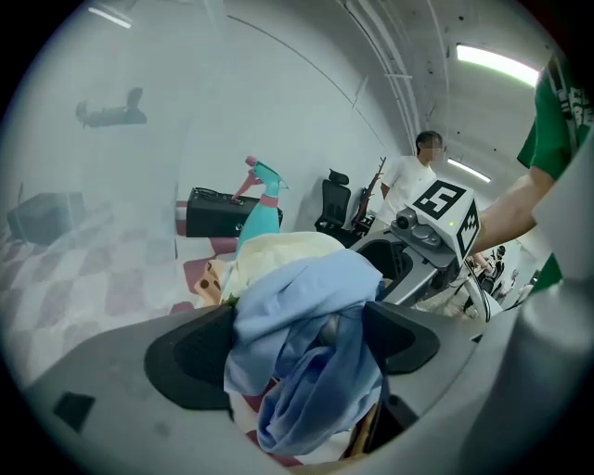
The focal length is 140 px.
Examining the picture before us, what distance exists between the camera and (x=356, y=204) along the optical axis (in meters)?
2.845

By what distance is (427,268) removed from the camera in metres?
0.122

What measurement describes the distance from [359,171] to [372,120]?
0.938 meters

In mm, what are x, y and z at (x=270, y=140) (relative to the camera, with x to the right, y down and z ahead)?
(-281, -943, 1191)

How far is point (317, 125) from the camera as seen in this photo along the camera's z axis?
137.1cm

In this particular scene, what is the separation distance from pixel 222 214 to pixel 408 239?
365 mm

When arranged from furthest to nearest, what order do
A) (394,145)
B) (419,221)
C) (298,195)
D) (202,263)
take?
(394,145) → (298,195) → (202,263) → (419,221)

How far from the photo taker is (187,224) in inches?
10.23

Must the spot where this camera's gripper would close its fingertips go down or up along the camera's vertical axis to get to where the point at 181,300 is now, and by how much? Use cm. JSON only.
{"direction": "down", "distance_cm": 4.0}

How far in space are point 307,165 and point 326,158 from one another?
33.1 centimetres

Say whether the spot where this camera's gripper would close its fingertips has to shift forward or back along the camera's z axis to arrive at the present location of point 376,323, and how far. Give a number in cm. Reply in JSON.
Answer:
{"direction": "back", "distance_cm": 4.1}

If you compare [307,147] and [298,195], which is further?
[298,195]

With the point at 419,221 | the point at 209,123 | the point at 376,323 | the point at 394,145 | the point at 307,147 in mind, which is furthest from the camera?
the point at 394,145

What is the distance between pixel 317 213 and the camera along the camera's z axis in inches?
88.19

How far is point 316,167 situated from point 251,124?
3.156 feet

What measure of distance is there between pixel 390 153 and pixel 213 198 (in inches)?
150.81

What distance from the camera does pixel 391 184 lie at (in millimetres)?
1049

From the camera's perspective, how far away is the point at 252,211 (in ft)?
0.765

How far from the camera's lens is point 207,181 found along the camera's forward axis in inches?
41.70

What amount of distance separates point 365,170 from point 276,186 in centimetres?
282.3

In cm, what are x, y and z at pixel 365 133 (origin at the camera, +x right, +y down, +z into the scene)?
(107.9, -171.4, 186.4)

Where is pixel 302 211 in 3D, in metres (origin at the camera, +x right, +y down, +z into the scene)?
(0.039, -0.378, 1.992)

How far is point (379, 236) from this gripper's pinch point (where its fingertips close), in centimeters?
15.9

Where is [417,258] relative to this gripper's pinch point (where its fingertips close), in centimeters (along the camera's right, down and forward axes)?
(13.5, -2.8, 3.0)

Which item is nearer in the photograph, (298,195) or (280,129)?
(280,129)

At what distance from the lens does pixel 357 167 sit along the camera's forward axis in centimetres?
223.2

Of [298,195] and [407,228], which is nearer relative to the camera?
[407,228]
